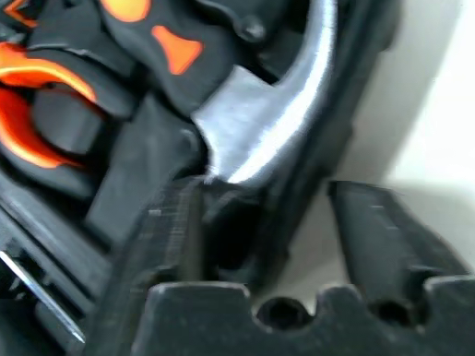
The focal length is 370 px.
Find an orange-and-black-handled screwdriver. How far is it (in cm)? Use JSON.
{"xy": [191, 55], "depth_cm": 11.7}
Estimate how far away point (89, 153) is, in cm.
14.3
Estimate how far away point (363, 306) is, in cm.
6.0
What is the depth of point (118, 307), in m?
0.067
